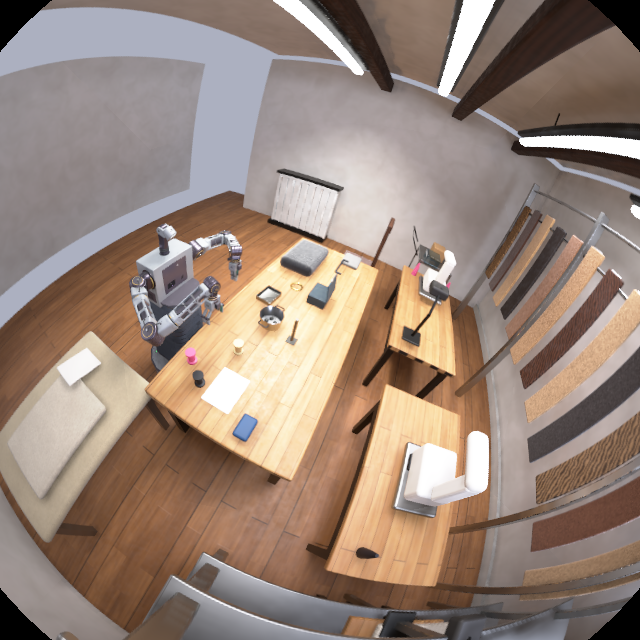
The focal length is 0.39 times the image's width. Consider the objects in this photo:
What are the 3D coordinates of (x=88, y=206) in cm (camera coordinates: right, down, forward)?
(-421.3, -206.6, 285.4)

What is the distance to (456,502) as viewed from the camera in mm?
1761

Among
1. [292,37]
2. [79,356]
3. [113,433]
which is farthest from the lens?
[292,37]

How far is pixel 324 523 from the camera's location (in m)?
1.503

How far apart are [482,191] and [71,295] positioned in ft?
20.908

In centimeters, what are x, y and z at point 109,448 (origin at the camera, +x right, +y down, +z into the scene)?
(-120.3, 73.4, 94.6)

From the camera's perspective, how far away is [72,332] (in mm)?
1892

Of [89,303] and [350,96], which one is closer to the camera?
[89,303]

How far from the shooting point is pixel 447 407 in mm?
2596

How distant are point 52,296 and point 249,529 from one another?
3.758m

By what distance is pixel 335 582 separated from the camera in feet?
3.741

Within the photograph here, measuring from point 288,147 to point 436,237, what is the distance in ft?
10.427

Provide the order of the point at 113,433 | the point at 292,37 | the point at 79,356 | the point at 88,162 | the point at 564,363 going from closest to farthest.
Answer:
the point at 113,433 < the point at 79,356 < the point at 564,363 < the point at 292,37 < the point at 88,162

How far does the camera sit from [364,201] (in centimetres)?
410.6

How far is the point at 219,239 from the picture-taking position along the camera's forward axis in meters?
1.757

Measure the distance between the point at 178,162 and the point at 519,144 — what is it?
6723mm

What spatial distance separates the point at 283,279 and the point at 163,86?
16.521 ft

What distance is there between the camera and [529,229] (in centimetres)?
223.6

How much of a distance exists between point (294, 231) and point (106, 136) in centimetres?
420.4

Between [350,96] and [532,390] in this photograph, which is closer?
[532,390]

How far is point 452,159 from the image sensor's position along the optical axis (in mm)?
3085

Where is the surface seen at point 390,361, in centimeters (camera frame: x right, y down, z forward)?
(84.2, 49.5, 289.8)

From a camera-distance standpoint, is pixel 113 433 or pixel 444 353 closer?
pixel 113 433
